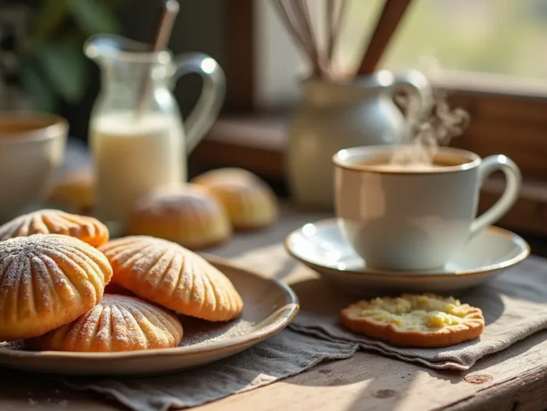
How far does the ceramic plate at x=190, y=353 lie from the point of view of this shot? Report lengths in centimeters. 69.3 centimetres
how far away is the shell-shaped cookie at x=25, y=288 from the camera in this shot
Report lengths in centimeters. 70.3 centimetres
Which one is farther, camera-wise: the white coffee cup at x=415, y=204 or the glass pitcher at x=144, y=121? The glass pitcher
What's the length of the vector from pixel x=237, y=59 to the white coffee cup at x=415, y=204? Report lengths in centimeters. 53.7 centimetres
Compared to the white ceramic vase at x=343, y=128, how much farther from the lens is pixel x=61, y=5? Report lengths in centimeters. 34.1 centimetres
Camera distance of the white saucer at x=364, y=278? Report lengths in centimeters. 80.8 centimetres
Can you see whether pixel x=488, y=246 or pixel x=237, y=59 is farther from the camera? Pixel x=237, y=59
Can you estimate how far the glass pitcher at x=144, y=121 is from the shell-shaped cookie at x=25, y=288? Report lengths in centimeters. 32.6 centimetres
